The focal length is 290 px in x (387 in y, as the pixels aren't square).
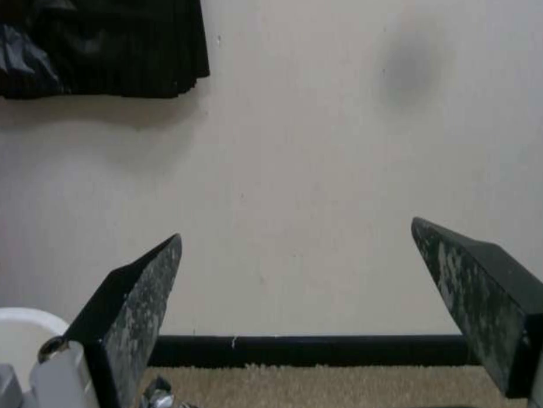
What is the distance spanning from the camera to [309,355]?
0.524 meters

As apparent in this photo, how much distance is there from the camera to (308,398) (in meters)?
0.494

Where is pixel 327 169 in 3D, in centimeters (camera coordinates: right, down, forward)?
(8.7, -4.0, 43.9)

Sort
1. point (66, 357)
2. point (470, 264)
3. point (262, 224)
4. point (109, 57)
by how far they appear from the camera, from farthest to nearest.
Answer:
point (262, 224)
point (109, 57)
point (470, 264)
point (66, 357)

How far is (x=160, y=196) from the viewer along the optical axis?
44.8 centimetres

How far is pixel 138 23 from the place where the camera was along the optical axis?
1.087ft

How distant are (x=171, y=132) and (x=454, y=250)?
394mm

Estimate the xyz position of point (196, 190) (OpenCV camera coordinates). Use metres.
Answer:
(-0.118, -0.015, 0.445)

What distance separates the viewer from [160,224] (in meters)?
0.463

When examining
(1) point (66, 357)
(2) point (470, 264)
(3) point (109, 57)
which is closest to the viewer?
(1) point (66, 357)

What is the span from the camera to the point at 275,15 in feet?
1.234

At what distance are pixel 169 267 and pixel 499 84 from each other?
501mm

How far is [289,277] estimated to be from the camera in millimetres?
493

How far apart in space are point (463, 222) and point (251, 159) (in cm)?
36.4

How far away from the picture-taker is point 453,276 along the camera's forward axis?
98mm

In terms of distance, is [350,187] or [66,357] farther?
[350,187]

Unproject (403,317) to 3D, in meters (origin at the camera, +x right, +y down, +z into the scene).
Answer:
(0.244, 0.157, 0.517)

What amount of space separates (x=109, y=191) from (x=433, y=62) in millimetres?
506

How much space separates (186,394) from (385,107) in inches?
19.19

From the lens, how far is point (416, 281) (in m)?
0.498

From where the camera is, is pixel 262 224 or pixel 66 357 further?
pixel 262 224

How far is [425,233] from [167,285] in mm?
104
